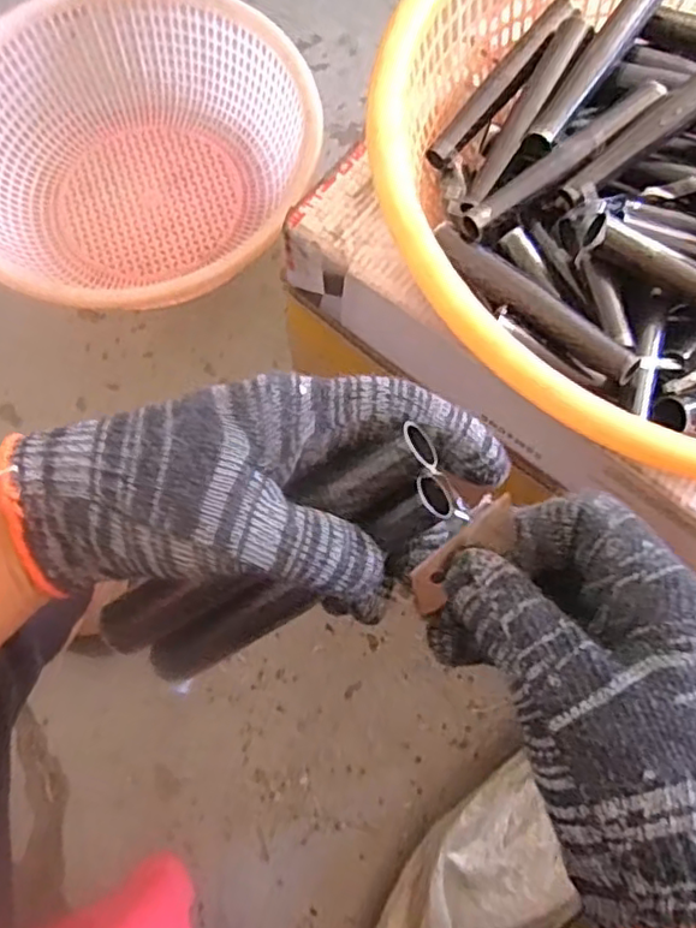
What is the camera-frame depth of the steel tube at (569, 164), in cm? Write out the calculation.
Opposite edges: (464, 233), (664, 86)
Real size parallel to the image plane ≈ 15.4 cm
Size in the image = √((664 - 464)² + (233 - 86)²) = 248 px
Focal length ≈ 710 px
Depth = focal length × real size / size in the image = 710 × 15.4 / 248 = 44.1 cm
